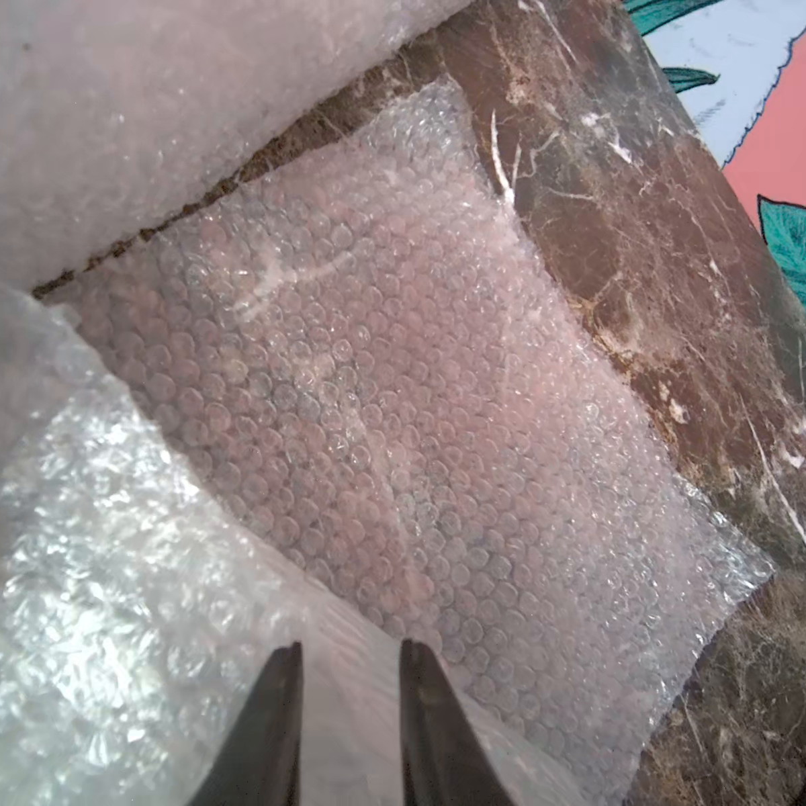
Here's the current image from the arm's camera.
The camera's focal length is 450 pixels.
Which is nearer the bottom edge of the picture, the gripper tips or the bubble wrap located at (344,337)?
the gripper tips
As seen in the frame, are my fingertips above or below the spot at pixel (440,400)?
below
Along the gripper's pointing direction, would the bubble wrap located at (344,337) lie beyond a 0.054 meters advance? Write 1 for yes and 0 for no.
1
